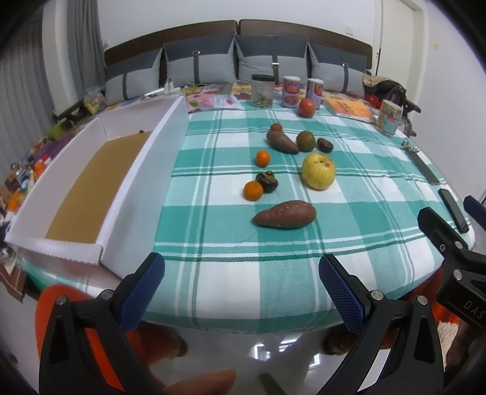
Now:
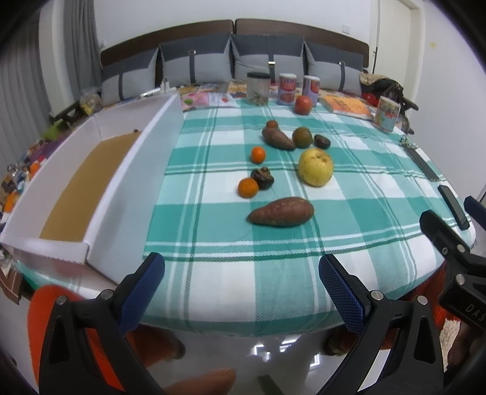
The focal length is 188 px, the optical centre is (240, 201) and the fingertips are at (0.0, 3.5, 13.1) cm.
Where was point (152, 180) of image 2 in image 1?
[160, 182]
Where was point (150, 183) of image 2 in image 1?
[158, 185]
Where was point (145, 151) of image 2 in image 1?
[154, 153]
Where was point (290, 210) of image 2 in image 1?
[294, 213]
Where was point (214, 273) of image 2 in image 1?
[220, 272]
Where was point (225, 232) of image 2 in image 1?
[231, 233]
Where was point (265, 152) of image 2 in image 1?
[269, 156]
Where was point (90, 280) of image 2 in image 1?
[100, 280]
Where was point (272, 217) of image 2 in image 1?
[277, 219]
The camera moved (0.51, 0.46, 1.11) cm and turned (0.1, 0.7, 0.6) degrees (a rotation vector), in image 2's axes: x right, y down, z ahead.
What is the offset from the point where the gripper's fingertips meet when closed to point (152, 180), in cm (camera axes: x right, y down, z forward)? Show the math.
In image 1: (160, 182)
Lens distortion: small
Corrected for the turn = (160, 182) rotated by (-0.1, -0.7, -0.6) degrees = (157, 183)
Disparity in x = 157 - 152 = 5 px, too small to triangulate
Estimated depth ≈ 28.1 cm
Right of the camera ≈ -14.3 cm
Down from the camera ≈ -3.4 cm
Offset = (right, down, depth) - fingertips = (-14.3, -3.4, 28.1) - (0.0, 3.5, 13.1) = (-14.3, -6.9, 15.0) cm
Is that point where the fingertips would close? no
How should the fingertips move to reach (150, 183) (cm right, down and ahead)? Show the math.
In image 1: (158, 185)
Lens distortion: small
Corrected for the turn = (158, 185) rotated by (-0.1, -0.7, -0.6) degrees = (155, 186)
Disparity in x = 155 - 150 = 5 px, too small to triangulate
Estimated depth ≈ 27.0 cm
Right of the camera ≈ -14.2 cm
Down from the camera ≈ -2.7 cm
Offset = (right, down, depth) - fingertips = (-14.2, -2.7, 27.0) - (0.0, 3.5, 13.1) = (-14.2, -6.2, 13.9) cm
Is that point where the fingertips would close? no
